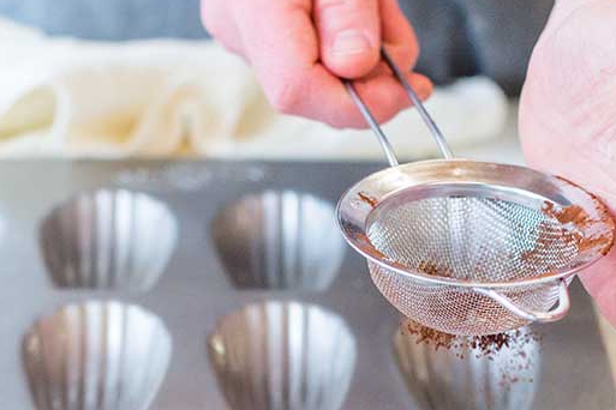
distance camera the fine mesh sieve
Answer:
70.2 cm
